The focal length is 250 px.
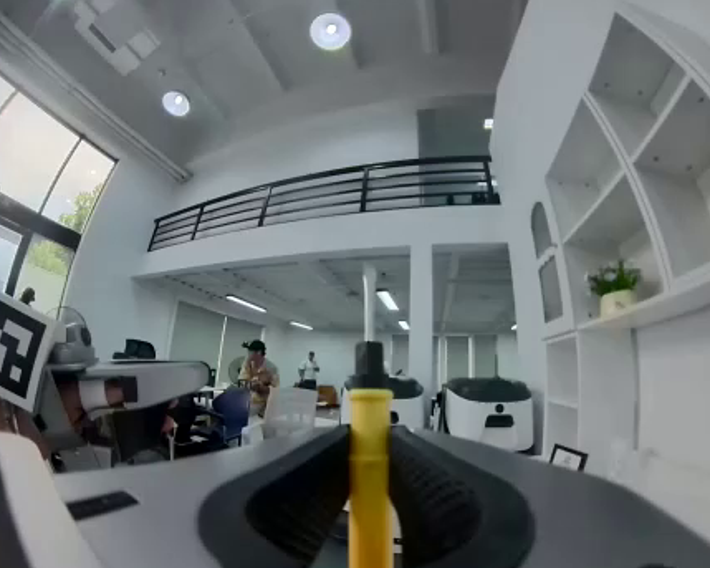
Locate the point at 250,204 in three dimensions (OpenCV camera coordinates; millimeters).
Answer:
(-1660, -1270, 3781)

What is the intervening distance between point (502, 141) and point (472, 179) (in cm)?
65.4

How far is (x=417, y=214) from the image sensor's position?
262.0 cm

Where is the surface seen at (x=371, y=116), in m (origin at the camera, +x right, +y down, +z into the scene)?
(0.238, -2.817, 3.795)

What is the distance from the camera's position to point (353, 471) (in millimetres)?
93

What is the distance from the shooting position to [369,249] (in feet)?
8.79

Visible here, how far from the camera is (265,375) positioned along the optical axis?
2.83 metres

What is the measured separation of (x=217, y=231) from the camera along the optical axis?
151.12 inches

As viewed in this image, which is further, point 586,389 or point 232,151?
point 232,151

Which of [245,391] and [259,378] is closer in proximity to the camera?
[245,391]

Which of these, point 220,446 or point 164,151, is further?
point 164,151

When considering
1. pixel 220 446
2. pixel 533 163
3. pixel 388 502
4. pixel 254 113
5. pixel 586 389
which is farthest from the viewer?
pixel 254 113

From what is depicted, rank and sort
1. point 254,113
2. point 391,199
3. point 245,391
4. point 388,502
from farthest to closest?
point 254,113
point 391,199
point 245,391
point 388,502

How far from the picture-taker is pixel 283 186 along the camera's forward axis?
12.070 feet

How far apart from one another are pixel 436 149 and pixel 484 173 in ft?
3.05

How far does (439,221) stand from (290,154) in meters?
2.90

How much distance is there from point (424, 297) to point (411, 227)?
79.0cm

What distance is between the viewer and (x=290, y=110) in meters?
4.12

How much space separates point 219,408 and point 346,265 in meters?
2.48

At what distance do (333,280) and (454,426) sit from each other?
10.154ft

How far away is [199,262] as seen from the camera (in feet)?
11.40

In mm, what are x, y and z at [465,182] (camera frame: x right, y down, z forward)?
(1354, -1276, 2823)

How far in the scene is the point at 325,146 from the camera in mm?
3812
